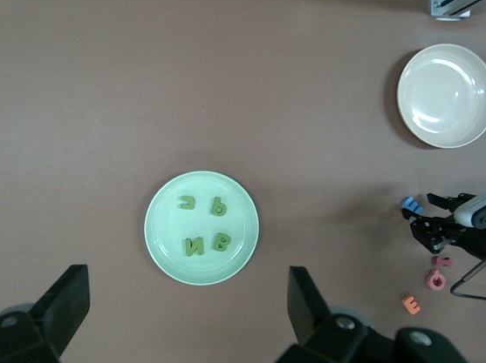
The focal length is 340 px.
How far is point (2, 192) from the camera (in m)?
0.585
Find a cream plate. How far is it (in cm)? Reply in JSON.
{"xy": [442, 84], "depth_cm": 65.8}
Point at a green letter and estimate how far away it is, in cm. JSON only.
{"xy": [222, 238], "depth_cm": 60.7}
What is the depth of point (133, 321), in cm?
60.0
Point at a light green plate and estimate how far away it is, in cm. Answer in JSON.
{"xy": [201, 221], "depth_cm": 61.1}
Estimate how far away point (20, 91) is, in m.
0.592
